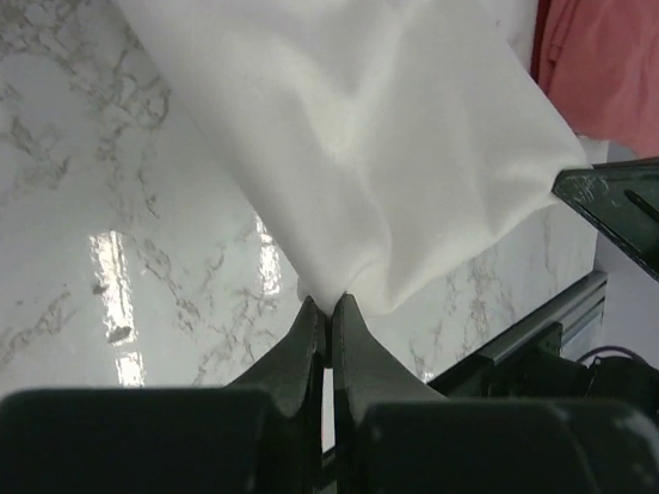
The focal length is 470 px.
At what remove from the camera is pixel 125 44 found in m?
0.198

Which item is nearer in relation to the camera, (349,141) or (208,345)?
(349,141)

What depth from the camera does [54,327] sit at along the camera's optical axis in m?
0.199

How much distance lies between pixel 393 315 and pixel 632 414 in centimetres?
34.0

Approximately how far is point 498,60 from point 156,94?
0.586ft

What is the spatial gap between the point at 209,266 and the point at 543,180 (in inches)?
7.13

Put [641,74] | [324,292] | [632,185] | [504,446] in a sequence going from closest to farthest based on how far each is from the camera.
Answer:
[504,446] < [324,292] < [632,185] < [641,74]

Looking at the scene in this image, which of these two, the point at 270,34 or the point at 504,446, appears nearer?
the point at 504,446

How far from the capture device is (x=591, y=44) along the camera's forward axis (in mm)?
424

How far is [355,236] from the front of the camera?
165 millimetres

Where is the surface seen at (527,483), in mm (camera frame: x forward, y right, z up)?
(30, 13, -15)

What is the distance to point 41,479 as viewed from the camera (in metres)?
0.030

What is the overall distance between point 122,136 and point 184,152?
3.0cm

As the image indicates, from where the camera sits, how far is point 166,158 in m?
0.220

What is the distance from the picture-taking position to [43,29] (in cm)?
17.7

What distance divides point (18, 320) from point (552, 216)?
1.788 feet

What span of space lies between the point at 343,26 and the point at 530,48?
0.312 meters

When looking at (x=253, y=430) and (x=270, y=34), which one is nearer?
(x=253, y=430)

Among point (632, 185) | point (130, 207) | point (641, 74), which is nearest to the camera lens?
point (130, 207)

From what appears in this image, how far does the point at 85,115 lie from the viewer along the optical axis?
0.193 metres

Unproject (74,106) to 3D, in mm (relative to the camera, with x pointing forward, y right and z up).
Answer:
(190, -104, 57)

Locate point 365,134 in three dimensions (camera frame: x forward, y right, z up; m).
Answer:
(0.202, 0.016, 0.049)

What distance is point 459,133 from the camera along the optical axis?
0.231m
